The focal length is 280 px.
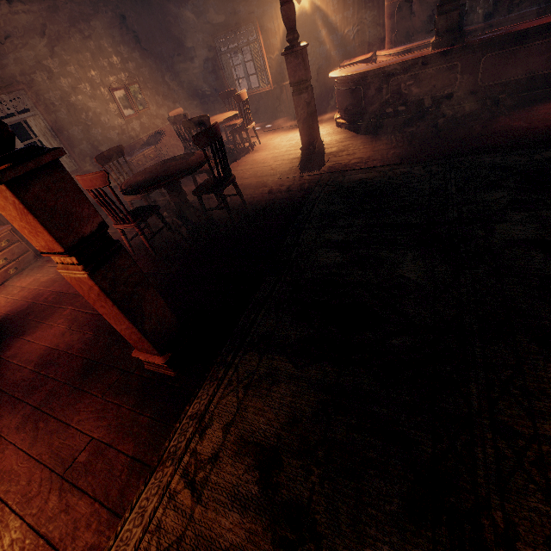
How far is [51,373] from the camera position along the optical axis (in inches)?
102

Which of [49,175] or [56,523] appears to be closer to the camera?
[49,175]

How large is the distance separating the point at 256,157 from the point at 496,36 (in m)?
4.38

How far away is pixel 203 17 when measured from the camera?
7785 mm

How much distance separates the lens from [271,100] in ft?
28.1

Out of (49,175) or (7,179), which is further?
(49,175)

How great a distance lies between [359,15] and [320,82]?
1591 millimetres

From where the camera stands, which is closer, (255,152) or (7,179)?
(7,179)

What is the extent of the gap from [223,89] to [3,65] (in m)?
5.55

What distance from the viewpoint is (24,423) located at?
2238mm

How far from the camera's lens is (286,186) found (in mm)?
4480

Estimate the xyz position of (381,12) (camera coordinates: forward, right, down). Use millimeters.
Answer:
(6449, 2489, -6157)

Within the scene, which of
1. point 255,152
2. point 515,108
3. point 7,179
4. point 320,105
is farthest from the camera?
point 320,105

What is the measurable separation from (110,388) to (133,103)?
300 inches

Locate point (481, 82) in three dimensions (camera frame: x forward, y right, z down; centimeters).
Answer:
(456, 341, -320)

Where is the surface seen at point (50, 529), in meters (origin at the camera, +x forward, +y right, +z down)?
(1.60, -1.31, 1.47)

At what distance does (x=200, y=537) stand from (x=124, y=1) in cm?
1036

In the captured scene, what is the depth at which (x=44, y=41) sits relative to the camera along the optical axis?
215 inches

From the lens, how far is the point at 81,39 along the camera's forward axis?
603 centimetres

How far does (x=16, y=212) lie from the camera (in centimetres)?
137

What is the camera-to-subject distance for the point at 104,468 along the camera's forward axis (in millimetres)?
1780

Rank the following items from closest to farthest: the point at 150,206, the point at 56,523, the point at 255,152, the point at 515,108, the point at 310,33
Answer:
the point at 56,523, the point at 150,206, the point at 515,108, the point at 255,152, the point at 310,33

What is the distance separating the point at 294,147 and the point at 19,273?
5682mm
